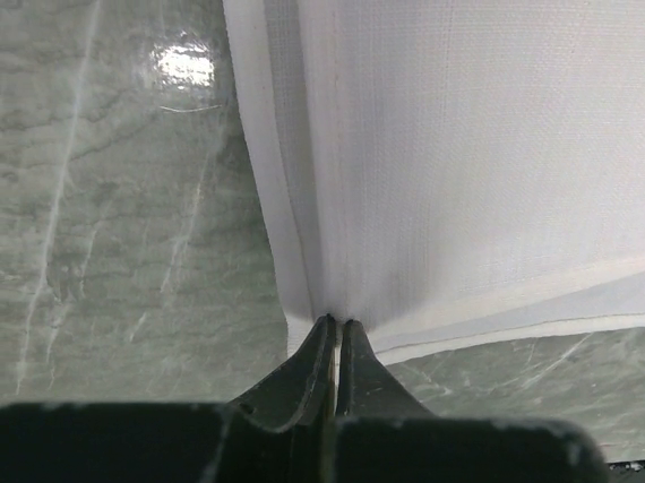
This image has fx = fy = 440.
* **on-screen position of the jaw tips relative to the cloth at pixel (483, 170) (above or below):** below
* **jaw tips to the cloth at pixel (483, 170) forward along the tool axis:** 4.0cm
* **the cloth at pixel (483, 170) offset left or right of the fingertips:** 4.7cm to the right
